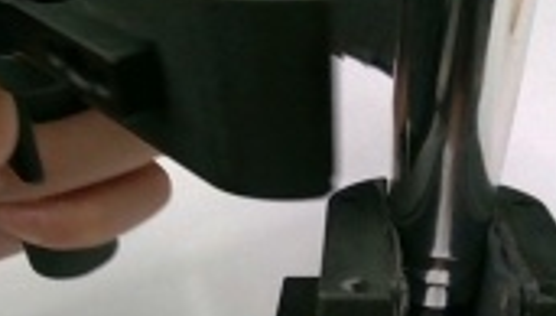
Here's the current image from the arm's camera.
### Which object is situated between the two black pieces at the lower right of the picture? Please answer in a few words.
A shiny, silver-coloured cylindrical object

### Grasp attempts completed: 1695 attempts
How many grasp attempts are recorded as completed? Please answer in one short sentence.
A total of 1695 grasp attempts have been completed.

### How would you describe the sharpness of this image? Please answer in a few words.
Soft and somewhat blurry

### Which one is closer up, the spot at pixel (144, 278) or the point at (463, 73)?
point at (463, 73)

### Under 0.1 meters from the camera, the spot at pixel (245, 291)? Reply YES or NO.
NO.

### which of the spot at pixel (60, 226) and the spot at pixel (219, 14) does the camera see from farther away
spot at pixel (60, 226)

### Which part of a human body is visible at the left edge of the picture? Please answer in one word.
Fingers

